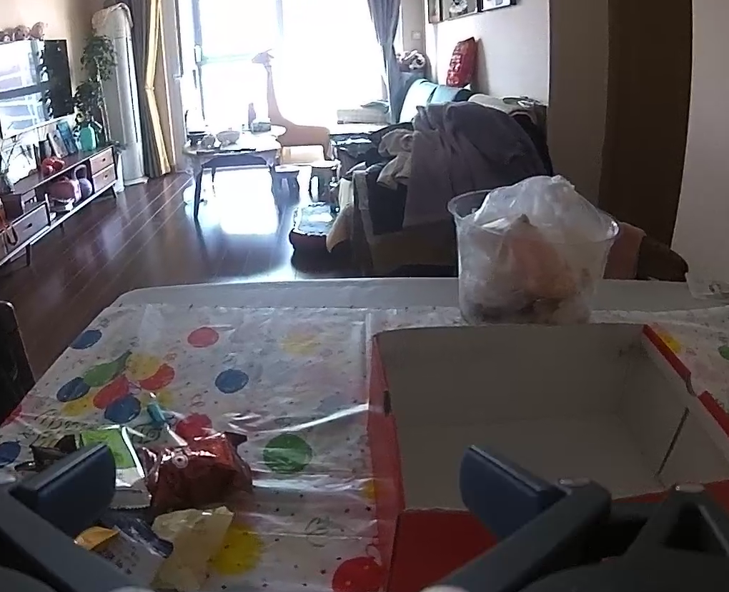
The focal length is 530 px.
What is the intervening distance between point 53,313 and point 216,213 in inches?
64.32

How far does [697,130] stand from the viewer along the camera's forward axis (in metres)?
1.146

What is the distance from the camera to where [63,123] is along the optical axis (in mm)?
3671

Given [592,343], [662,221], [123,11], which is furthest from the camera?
[123,11]

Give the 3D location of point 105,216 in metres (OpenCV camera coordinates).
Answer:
(-2.003, -0.646, 3.790)

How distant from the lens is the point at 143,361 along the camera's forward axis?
23.64 inches

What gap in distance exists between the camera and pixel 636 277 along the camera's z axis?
0.983 meters

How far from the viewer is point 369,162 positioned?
2304 mm

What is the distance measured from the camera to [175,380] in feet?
1.869

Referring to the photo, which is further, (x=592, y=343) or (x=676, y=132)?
(x=676, y=132)

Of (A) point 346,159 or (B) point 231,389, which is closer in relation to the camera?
(B) point 231,389

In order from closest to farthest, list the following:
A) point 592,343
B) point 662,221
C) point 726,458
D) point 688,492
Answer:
1. point 688,492
2. point 726,458
3. point 592,343
4. point 662,221

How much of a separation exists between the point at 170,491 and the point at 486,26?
3.096 metres

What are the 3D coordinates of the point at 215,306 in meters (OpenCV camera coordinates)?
(-0.211, 0.014, 0.736)

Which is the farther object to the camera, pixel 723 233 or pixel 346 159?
pixel 346 159

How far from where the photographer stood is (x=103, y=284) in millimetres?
2669

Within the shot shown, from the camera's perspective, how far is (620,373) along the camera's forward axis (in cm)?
49.6

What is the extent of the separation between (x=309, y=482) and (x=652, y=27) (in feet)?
8.254

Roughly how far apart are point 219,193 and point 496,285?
3620 mm

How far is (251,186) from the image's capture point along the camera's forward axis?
4035mm

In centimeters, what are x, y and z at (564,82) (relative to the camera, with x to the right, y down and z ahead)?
(88.2, -91.7, 206.0)

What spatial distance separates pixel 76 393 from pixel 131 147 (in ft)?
14.791

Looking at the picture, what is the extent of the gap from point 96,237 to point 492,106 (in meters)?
2.739
